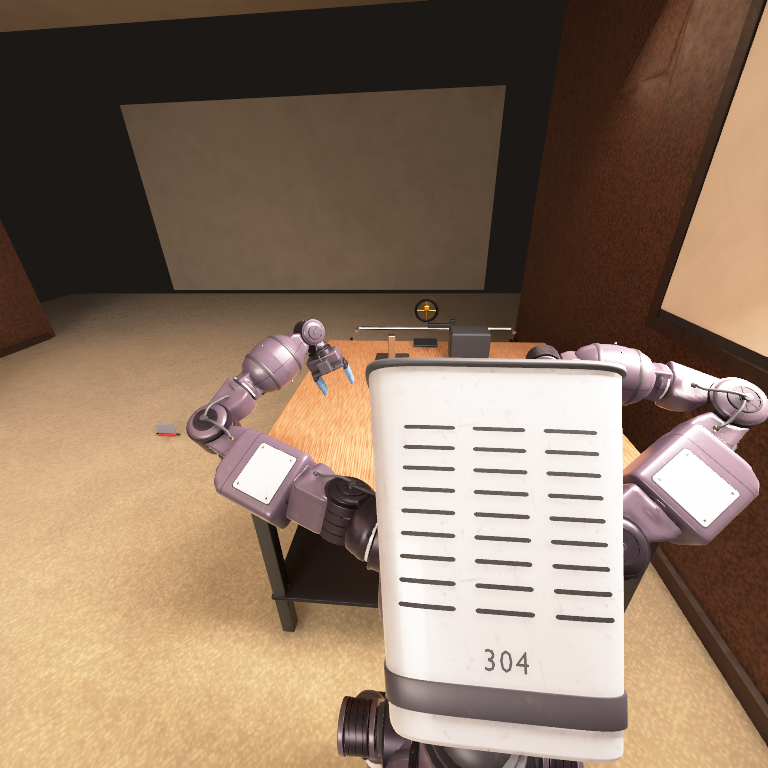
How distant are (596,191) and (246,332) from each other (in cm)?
408.1

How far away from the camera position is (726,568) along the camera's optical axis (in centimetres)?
129.7

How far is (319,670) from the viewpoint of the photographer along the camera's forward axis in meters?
1.31

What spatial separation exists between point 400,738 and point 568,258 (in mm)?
2968

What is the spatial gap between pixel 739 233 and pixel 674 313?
367 millimetres

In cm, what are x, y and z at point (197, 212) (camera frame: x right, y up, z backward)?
(-340.2, 312.8, -644.5)

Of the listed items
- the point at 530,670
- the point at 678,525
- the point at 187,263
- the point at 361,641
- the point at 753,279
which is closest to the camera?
the point at 530,670

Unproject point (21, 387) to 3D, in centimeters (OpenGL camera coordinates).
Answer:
(-351.9, -3.4, -342.9)

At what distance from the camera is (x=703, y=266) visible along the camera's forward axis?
4.456ft

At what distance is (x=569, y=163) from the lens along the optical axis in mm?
2747

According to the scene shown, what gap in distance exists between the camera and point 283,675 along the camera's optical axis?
1299 millimetres

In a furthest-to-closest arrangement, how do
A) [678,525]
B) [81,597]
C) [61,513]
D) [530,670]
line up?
1. [61,513]
2. [81,597]
3. [678,525]
4. [530,670]

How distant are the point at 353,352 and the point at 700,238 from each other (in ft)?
5.20

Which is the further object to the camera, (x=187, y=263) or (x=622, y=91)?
(x=187, y=263)

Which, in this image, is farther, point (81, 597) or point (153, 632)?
point (81, 597)

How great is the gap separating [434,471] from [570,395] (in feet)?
0.62

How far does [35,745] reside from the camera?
114.5 cm

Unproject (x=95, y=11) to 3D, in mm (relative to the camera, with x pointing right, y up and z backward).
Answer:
(-2437, 3146, -2984)

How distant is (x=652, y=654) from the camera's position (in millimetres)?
1333

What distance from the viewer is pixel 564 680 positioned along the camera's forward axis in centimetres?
36.0

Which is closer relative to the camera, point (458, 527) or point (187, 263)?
point (458, 527)

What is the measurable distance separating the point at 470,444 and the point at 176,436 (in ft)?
9.17

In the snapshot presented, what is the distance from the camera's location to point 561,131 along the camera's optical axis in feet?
9.58
